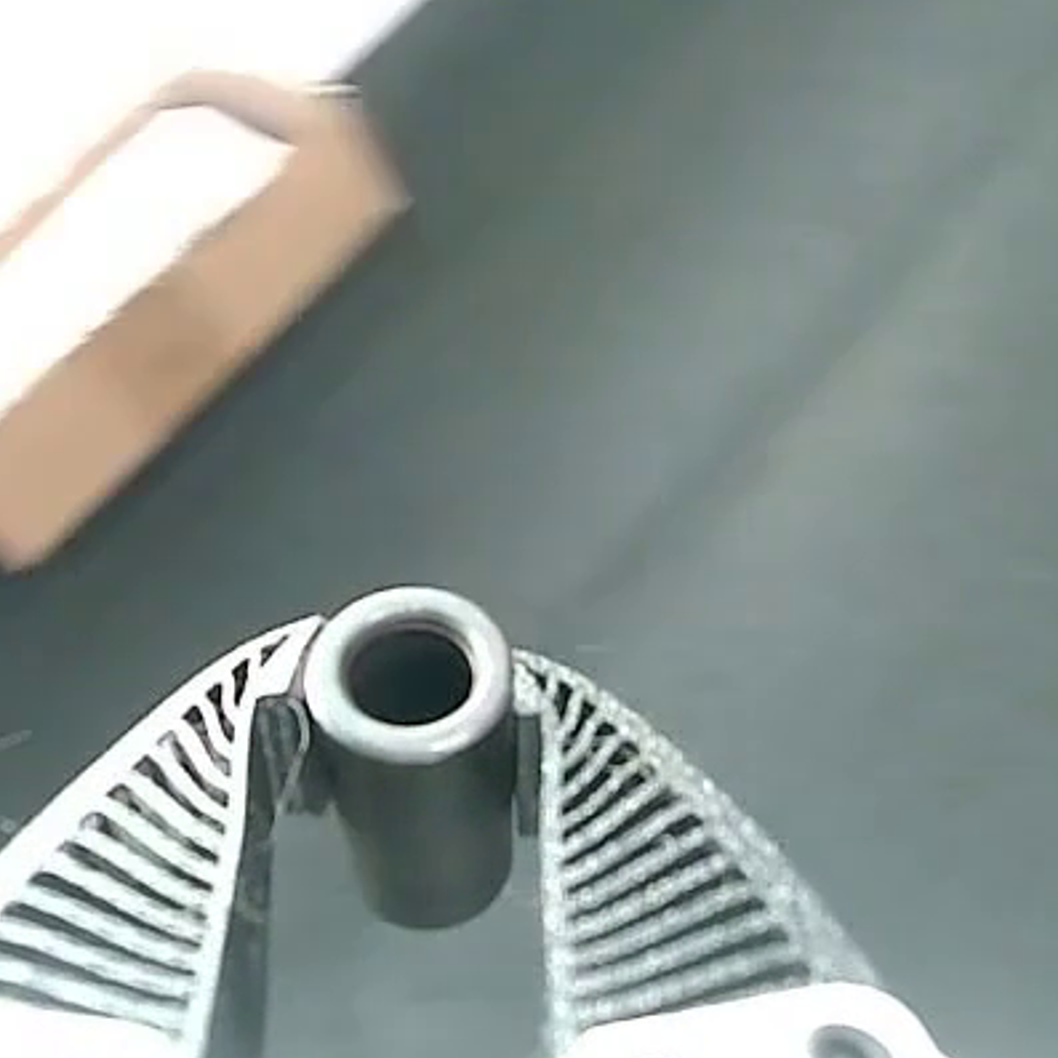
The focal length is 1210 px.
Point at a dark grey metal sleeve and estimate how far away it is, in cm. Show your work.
Position in the image: (409, 670)
Opposite edges: (324, 762), (516, 753)
Apparent span = √((516 - 324)² + (762 - 753)²) = 192 px
Physical span ≈ 1.9 cm
Distance from the camera = focal length × physical span / apparent span = 1210 × 1.9 / 192 = 12.0 cm
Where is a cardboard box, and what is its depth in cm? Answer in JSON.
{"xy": [30, 481], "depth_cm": 45.8}
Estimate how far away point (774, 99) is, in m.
0.446
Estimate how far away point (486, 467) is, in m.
0.399
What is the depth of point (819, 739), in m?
0.290
